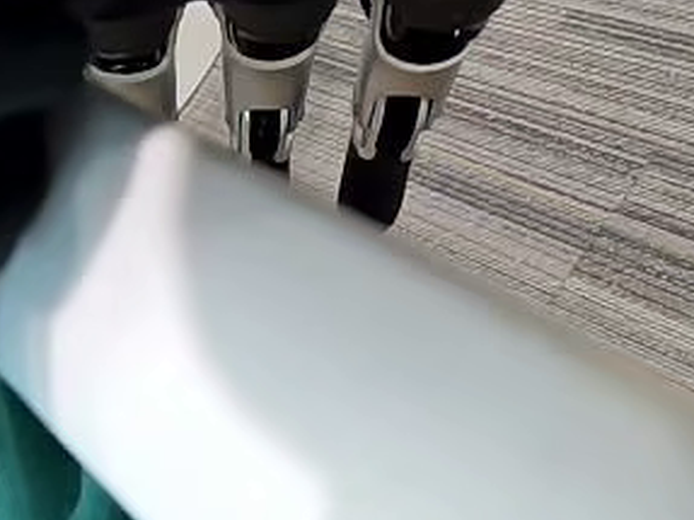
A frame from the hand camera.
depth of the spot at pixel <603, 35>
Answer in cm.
65.9 cm
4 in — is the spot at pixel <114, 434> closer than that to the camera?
yes
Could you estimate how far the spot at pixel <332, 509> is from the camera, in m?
0.062 m
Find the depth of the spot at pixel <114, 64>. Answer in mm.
140 mm
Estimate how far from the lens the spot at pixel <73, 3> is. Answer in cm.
6.6 cm
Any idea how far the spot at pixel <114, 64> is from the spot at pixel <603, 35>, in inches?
23.0 in
